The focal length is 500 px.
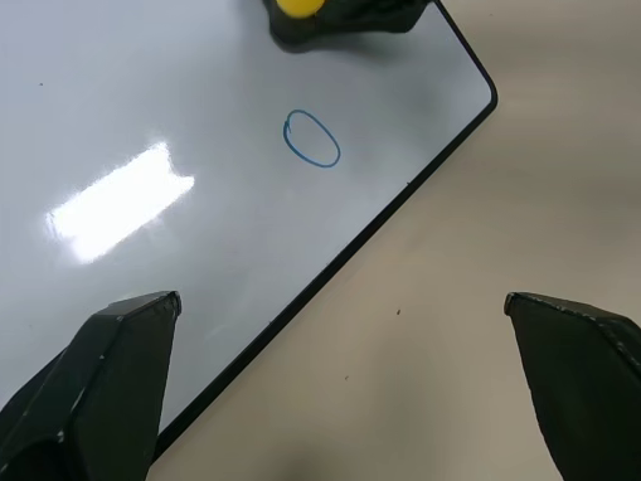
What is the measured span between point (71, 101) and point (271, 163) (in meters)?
0.072

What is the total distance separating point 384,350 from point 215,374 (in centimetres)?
6.1

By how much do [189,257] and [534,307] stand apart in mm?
109

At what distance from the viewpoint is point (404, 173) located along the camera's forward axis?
0.770 feet

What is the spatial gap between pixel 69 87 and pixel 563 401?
16.0cm

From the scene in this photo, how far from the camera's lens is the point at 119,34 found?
0.565 feet

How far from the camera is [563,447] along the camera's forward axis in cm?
8.2

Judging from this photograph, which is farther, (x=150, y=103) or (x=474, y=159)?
(x=474, y=159)

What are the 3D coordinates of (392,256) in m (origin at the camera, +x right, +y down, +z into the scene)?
(0.030, 0.007, 0.210)

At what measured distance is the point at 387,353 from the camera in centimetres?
17.9

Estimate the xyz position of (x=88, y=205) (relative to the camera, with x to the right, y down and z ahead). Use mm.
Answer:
(-71, -11, 151)

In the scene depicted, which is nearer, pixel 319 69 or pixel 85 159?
pixel 85 159

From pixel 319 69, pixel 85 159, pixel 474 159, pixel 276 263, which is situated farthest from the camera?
pixel 474 159

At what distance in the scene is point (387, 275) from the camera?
204 mm

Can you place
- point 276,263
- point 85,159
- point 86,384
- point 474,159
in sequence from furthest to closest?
point 474,159 → point 276,263 → point 85,159 → point 86,384

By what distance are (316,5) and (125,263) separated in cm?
11.7

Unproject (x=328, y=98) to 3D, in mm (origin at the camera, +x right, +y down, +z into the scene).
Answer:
(3, -61, 219)

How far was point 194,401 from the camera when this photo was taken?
15.3 cm

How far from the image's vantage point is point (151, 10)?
0.182m

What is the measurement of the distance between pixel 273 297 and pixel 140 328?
100 millimetres

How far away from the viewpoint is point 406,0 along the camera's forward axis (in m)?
0.190

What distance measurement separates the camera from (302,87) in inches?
8.35
